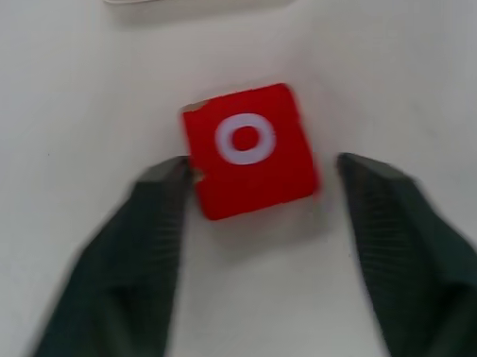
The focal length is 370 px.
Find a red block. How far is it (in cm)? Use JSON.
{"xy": [248, 146], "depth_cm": 9.7}
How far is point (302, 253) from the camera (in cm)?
9.9
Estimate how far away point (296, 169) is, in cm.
9.7
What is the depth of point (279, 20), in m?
0.115
